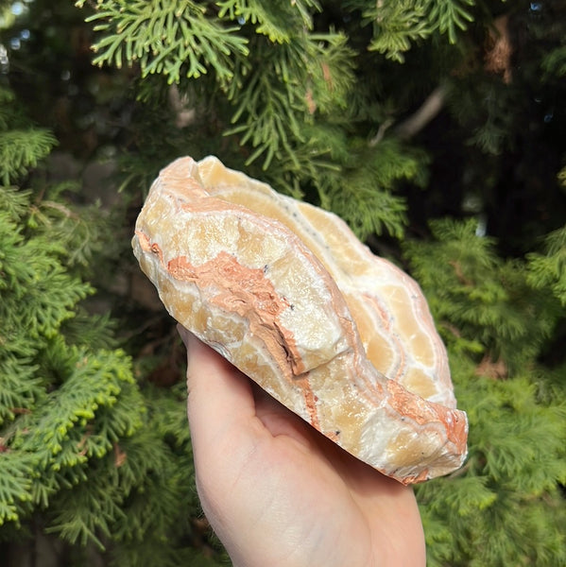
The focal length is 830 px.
Given the point at [170, 3] and the calcite specimen, the farther one from the lens is the point at [170, 3].
Given the point at [305, 321] and the point at [371, 270], the farther one from the lens is the point at [371, 270].
Seen from the camera, the point at [60, 355] lies at a depth of 43.9 cm.
